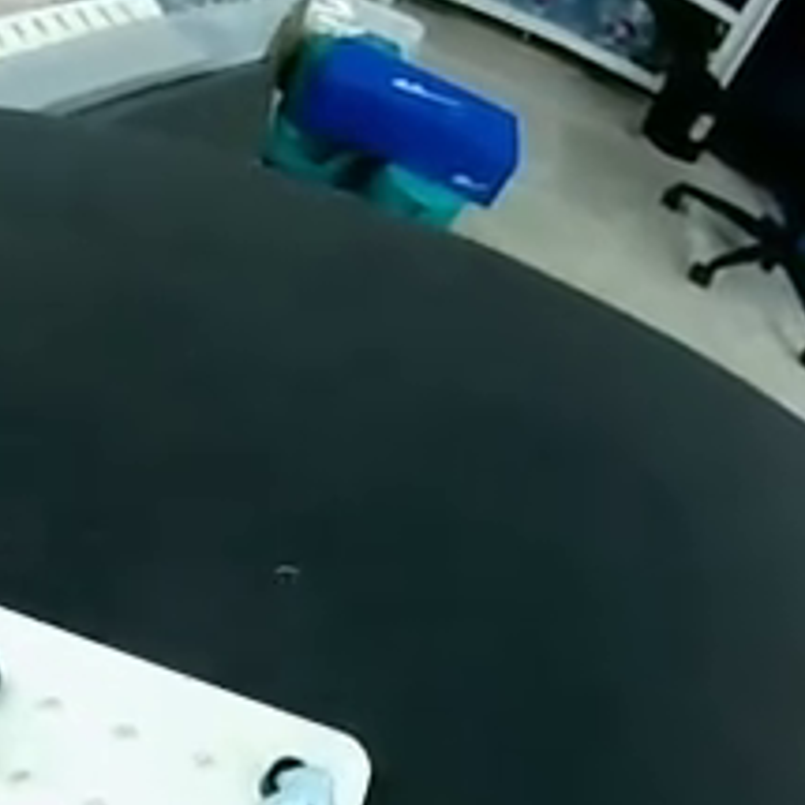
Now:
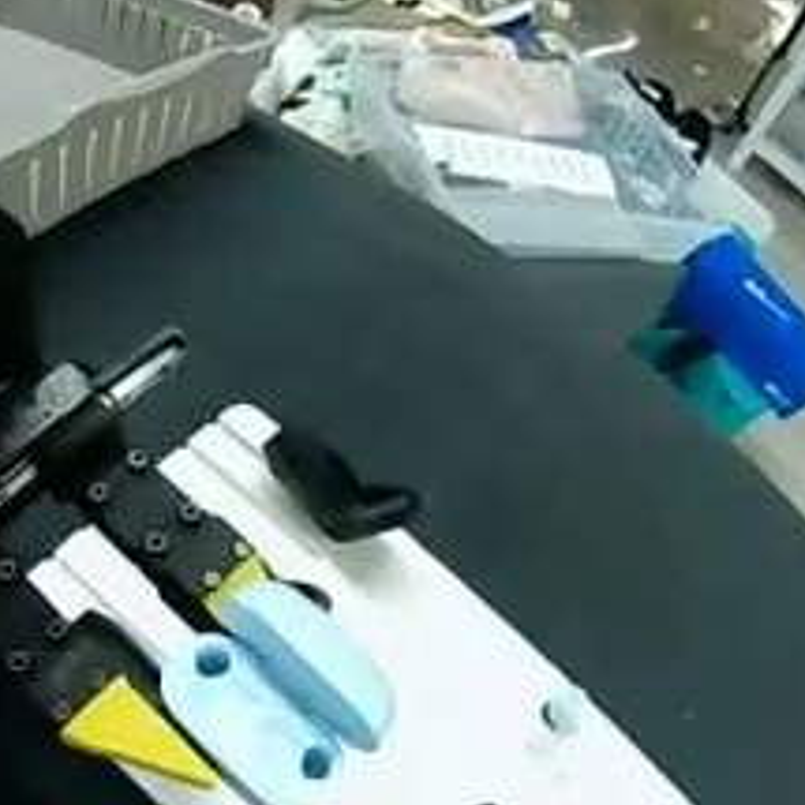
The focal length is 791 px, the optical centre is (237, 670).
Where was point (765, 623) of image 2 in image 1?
[404, 382]
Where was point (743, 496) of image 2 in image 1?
[322, 230]
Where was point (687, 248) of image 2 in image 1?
[269, 44]
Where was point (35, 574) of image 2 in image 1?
out of view
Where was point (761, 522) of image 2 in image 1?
[364, 253]
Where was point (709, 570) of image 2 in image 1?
[274, 342]
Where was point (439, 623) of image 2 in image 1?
out of view
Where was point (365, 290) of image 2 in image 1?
out of view
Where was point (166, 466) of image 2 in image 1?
out of view
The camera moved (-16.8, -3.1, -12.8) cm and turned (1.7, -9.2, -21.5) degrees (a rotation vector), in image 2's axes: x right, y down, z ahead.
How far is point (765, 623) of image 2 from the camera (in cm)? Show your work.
Same point in image 1: (404, 382)
Lens distortion: too large to triangulate
Depth ≈ 37.3 cm
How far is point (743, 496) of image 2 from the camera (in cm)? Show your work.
Same point in image 1: (322, 230)
Lens distortion: too large to triangulate
Depth ≈ 40.3 cm
